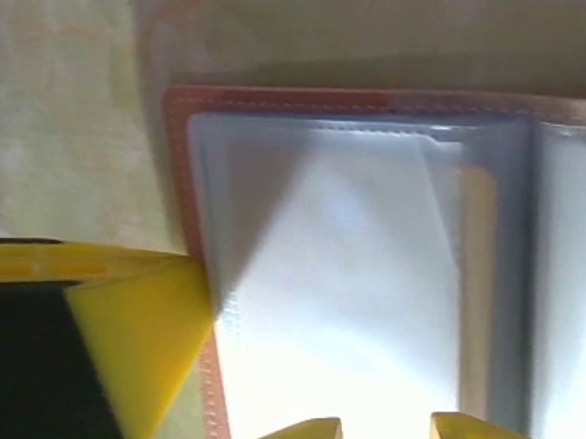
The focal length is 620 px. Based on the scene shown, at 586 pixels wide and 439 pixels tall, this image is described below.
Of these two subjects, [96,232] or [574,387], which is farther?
[96,232]

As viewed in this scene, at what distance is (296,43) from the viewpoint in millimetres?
119

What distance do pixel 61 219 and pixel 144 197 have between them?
0.04 meters

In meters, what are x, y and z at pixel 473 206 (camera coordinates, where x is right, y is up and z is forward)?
(0.028, 0.002, 0.093)

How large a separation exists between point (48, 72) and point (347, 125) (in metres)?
0.10

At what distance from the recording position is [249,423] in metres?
0.15

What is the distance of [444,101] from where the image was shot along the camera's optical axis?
103 mm

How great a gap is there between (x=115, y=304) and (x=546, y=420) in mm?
80

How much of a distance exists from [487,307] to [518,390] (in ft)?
0.06

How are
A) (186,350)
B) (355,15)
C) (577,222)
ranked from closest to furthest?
(577,222)
(355,15)
(186,350)

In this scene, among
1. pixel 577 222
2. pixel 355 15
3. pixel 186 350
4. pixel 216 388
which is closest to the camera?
pixel 577 222

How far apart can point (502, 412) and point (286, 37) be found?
0.08 m

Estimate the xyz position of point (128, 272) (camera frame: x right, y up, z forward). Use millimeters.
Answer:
(-32, -10, 130)

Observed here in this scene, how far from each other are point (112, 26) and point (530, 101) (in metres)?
0.10

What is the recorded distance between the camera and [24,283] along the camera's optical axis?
0.12m

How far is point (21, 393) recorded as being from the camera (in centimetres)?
11.2

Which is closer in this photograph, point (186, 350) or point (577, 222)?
point (577, 222)

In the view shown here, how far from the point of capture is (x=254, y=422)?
14.7cm

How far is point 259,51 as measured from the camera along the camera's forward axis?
125 millimetres

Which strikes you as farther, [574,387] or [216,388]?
[216,388]

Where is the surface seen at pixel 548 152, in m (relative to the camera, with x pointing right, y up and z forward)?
(0.039, 0.010, 0.090)

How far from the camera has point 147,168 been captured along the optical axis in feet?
0.52

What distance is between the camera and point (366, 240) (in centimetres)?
10.7
